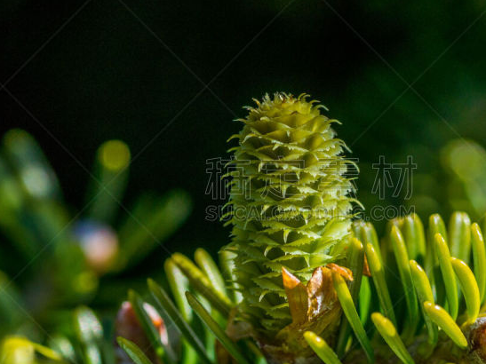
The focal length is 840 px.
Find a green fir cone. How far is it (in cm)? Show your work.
Position in the image: (286, 201)
Endpoints: (270, 335), (300, 95)
Size in pixels = sqrt((300 - 270)^2 + (335 - 95)^2) = 242 px
True size ≈ 3.3 cm
Distance = focal length * true size / size in pixels = 840 * 3.3 / 242 = 11.5 cm
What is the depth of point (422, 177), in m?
0.16
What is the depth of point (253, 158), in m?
0.11
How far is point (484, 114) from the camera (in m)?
0.17
